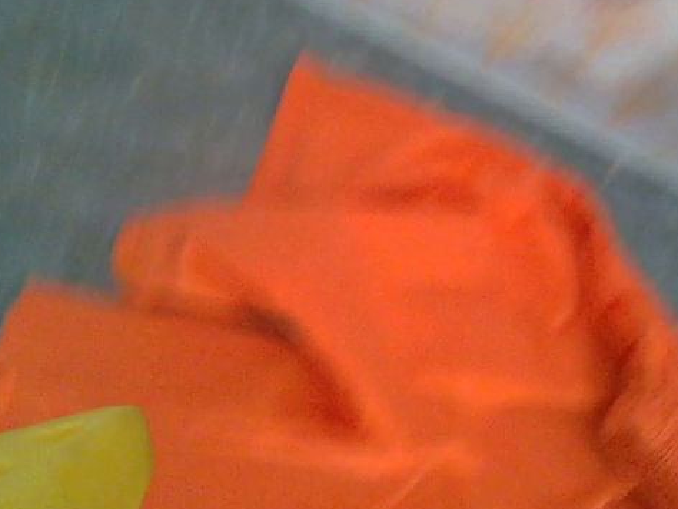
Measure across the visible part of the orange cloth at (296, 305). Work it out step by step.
Actual size ≈ 44.1 cm
Edges: (15, 305), (660, 305)
Size in the image = 660 - 15 = 645 px
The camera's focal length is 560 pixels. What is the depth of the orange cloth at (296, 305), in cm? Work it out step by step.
Distance = focal length · actual size / size in the image = 560 · 44.1 / 645 = 38.3 cm
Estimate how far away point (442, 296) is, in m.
0.40
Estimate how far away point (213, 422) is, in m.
0.32
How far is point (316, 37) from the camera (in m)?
0.49
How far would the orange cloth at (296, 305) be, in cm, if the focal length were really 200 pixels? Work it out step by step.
Distance = focal length · actual size / size in the image = 200 · 44.1 / 645 = 13.7 cm
